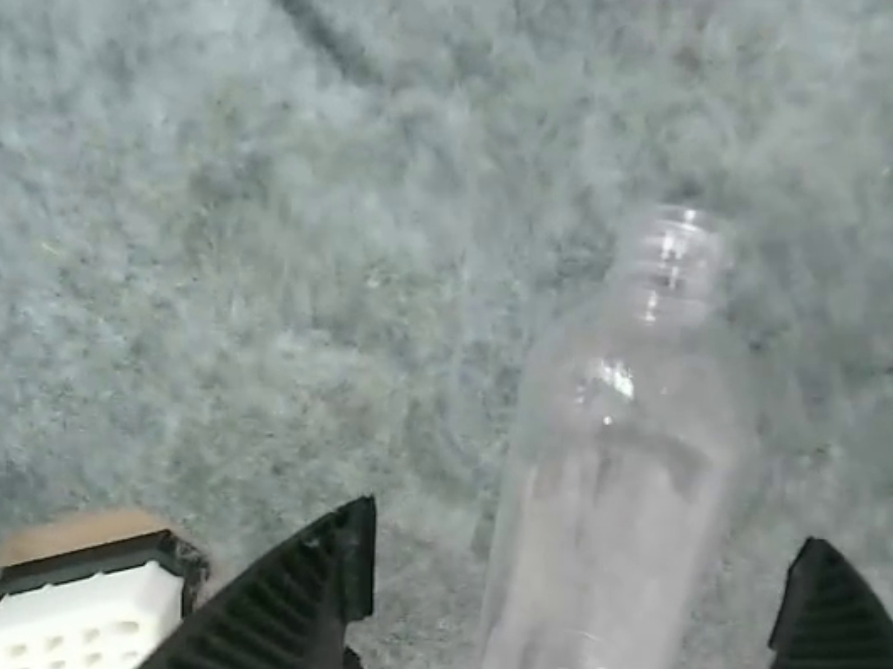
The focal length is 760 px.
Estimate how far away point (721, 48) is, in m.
0.128
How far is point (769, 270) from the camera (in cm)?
14.5
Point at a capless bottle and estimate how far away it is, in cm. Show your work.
Pixel: (642, 388)
Edge pixels: (504, 469), (729, 511)
Size in the image = sqrt((729 - 504)^2 + (511 - 469)^2) = 229 px
True size: about 5.1 cm
Distance from the camera = focal length * true size / size in the image = 760 * 5.1 / 229 = 16.9 cm
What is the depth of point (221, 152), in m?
0.143
